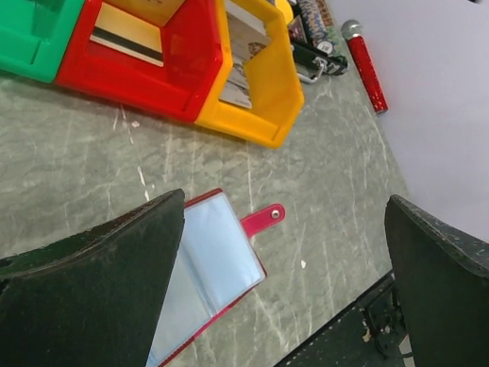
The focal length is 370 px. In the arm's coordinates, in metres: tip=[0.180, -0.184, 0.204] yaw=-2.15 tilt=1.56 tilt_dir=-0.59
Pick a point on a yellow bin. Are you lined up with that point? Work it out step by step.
Yellow bin: pixel (275, 88)
Going straight down, the gripper lands at: (75, 296)
Gap right in the picture ≈ 0.121 m
Gap up in the picture ≈ 0.280 m
Picture right, in the arm's axes = (cos(yaw), sin(yaw)) = (cos(-2.15), sin(-2.15)) = (-0.547, -0.837)
Picture up, in the arm's axes = (-sin(yaw), cos(yaw)) = (0.837, -0.547)
Move = gap right × picture right + gap up × picture up = 0.121 × (-0.547, -0.837) + 0.280 × (0.837, -0.547) = (0.168, -0.254) m
New position = tip + move = (0.180, -0.184) + (0.168, -0.254) = (0.348, -0.438) m
Length of the move = √(0.168² + (-0.254)²) = 0.305 m
Lined up (within 0.02 m)? 0.305 ≥ 0.02, so no
